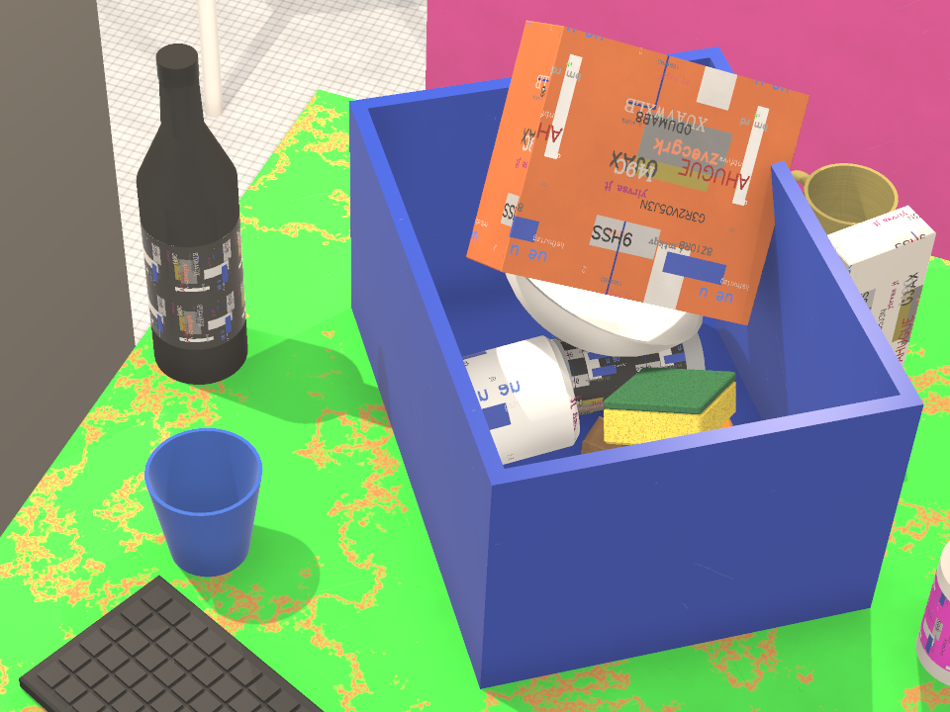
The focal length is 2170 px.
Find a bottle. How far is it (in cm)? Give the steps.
Position in the image: (191, 234)
Opposite edges: (139, 217), (238, 210)
Size in the image = √((238 − 139)² + (217 − 210)²) = 99 px
Real size ≈ 7.4 cm
Depth = focal length × real size ÷ size in the image = 2170 × 7.4 ÷ 99 = 162.2 cm
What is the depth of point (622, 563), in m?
1.482
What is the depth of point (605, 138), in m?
1.554
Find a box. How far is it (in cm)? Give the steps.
Position in the image: (634, 174)
Opposite edges: (495, 139), (773, 213)
Size in the image = √((773 − 495)² + (213 − 139)²) = 288 px
Real size ≈ 21.9 cm
Depth = focal length × real size ÷ size in the image = 2170 × 21.9 ÷ 288 = 165.0 cm
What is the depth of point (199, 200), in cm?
160.8
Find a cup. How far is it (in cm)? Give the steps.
Position in the image: (202, 487)
Opposite edges: (203, 428), (203, 576)
Size in the image = 576 − 428 = 148 px
Real size ≈ 10.9 cm
Depth = focal length × real size ÷ size in the image = 2170 × 10.9 ÷ 148 = 159.8 cm
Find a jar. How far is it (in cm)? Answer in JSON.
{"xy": [525, 398], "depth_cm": 158.9}
